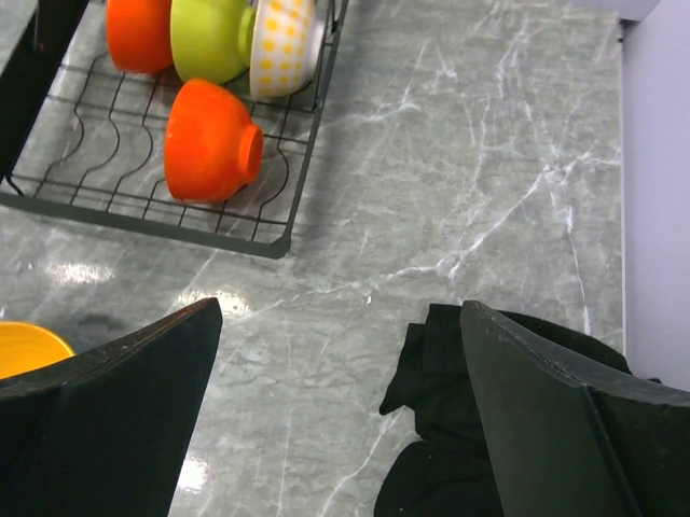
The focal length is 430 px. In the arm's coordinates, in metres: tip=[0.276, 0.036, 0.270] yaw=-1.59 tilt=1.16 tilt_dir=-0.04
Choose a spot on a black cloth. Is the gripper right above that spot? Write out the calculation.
Black cloth: pixel (442, 476)
Going straight down, the gripper lands at: (337, 354)
Error right in the image ≈ 0.094 m
Error up in the image ≈ -0.105 m
Image right, in the arm's axes = (cos(yaw), sin(yaw)) = (cos(-1.59), sin(-1.59)) = (-0.019, -1.000)
Image up, in the arm's axes = (-sin(yaw), cos(yaw)) = (1.000, -0.019)
Move = error right · image right + error up · image up = 0.094 · (-0.019, -1.000) + (-0.105) · (1.000, -0.019) = (-0.107, -0.092) m
Goal = tip + move = (0.276, 0.036) + (-0.107, -0.092) = (0.169, -0.056) m
Distance to move = √((-0.107)² + (-0.092)²) = 0.141 m
Lined up (within 0.02 m)? 0.141 ≥ 0.02, so no
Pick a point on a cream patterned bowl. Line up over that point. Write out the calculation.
Cream patterned bowl: pixel (288, 29)
Going straight down, the gripper lands at: (337, 354)
Error right in the image ≈ -0.048 m
Error up in the image ≈ 0.268 m
Image right, in the arm's axes = (cos(yaw), sin(yaw)) = (cos(-1.59), sin(-1.59)) = (-0.019, -1.000)
Image up, in the arm's axes = (-sin(yaw), cos(yaw)) = (1.000, -0.019)
Move = error right · image right + error up · image up = -0.048 · (-0.019, -1.000) + 0.268 · (1.000, -0.019) = (0.269, 0.043) m
Goal = tip + move = (0.276, 0.036) + (0.269, 0.043) = (0.545, 0.079) m
Distance to move = √(0.269² + 0.043²) = 0.272 m
Lined up already (within 0.02 m)? 0.272 ≥ 0.02, so no
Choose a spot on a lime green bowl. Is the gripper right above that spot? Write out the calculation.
Lime green bowl: pixel (211, 31)
Going straight down, the gripper lands at: (337, 354)
Error right in the image ≈ -0.118 m
Error up in the image ≈ 0.275 m
Image right, in the arm's axes = (cos(yaw), sin(yaw)) = (cos(-1.59), sin(-1.59)) = (-0.019, -1.000)
Image up, in the arm's axes = (-sin(yaw), cos(yaw)) = (1.000, -0.019)
Move = error right · image right + error up · image up = -0.118 · (-0.019, -1.000) + 0.275 · (1.000, -0.019) = (0.277, 0.113) m
Goal = tip + move = (0.276, 0.036) + (0.277, 0.113) = (0.553, 0.149) m
Distance to move = √(0.277² + 0.113²) = 0.299 m
Lined up (within 0.02 m)? 0.299 ≥ 0.02, so no
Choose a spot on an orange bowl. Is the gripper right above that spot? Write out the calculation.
Orange bowl: pixel (214, 144)
Going straight down, the gripper lands at: (337, 354)
Error right in the image ≈ -0.103 m
Error up in the image ≈ 0.157 m
Image right, in the arm's axes = (cos(yaw), sin(yaw)) = (cos(-1.59), sin(-1.59)) = (-0.019, -1.000)
Image up, in the arm's axes = (-sin(yaw), cos(yaw)) = (1.000, -0.019)
Move = error right · image right + error up · image up = -0.103 · (-0.019, -1.000) + 0.157 · (1.000, -0.019) = (0.159, 0.100) m
Goal = tip + move = (0.276, 0.036) + (0.159, 0.100) = (0.435, 0.136) m
Distance to move = √(0.159² + 0.100²) = 0.188 m
Lined up (within 0.02 m)? 0.188 ≥ 0.02, so no
